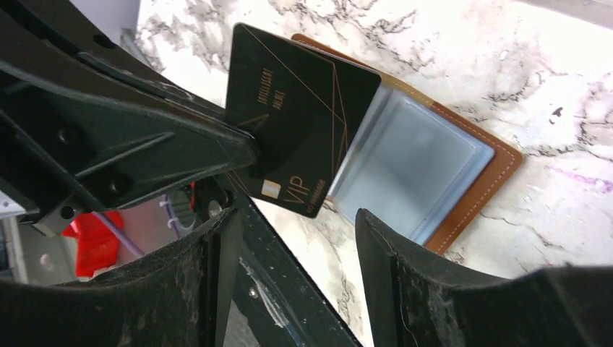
### Would the test x > width / 2 evaluate to true for the card holder @ (x=460, y=165)?
[a] yes
[b] no
a

### Which vertical edge of the picture, left or right, is nearest to the card holder @ (x=460, y=165)?
[a] left
[b] right
b

